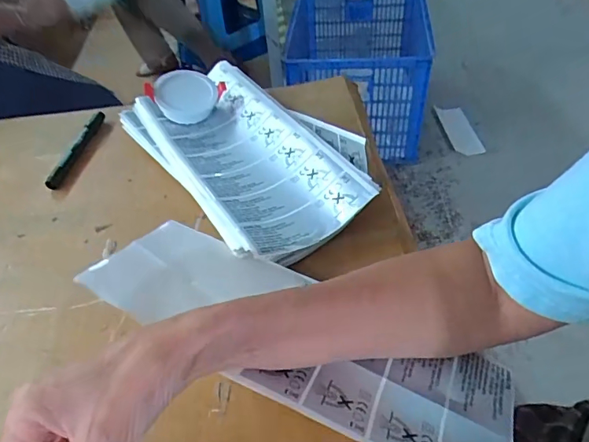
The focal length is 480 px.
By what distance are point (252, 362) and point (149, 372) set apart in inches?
2.66

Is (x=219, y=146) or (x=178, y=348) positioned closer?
(x=178, y=348)

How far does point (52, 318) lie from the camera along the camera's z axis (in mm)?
394

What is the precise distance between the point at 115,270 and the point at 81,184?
0.241 metres

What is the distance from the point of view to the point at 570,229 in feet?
0.920

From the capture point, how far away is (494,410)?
327mm

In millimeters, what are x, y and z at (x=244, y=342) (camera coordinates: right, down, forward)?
(-29, 70, 274)

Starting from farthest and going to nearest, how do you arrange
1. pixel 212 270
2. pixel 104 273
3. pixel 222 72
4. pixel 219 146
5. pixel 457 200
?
pixel 457 200 > pixel 222 72 > pixel 219 146 > pixel 212 270 > pixel 104 273

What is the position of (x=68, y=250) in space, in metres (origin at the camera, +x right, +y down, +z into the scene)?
(-0.220, 0.029, 0.452)

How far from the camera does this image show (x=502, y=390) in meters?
0.341

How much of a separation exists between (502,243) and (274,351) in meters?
0.161

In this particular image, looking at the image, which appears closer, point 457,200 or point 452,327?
point 452,327

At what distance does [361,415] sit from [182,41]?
6.956 feet

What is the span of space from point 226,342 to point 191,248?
0.140m

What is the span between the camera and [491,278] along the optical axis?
0.337 meters

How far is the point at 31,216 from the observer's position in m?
0.493

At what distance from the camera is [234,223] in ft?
1.342

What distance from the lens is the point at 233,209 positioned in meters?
0.430

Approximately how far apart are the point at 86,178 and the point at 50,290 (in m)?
0.163

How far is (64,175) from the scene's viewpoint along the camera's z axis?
53.5 cm

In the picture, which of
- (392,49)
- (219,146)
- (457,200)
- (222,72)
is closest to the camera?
(219,146)

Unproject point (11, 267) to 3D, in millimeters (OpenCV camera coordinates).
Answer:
(-269, 44, 439)

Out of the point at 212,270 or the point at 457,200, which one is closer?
the point at 212,270
